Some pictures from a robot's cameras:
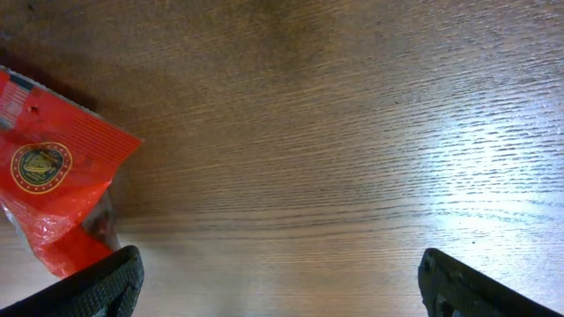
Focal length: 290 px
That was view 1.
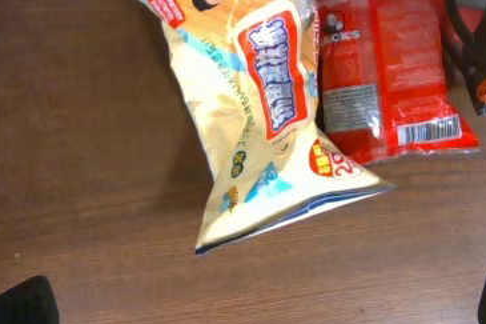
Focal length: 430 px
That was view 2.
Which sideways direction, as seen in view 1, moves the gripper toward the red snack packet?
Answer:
left
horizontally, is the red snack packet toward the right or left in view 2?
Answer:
right
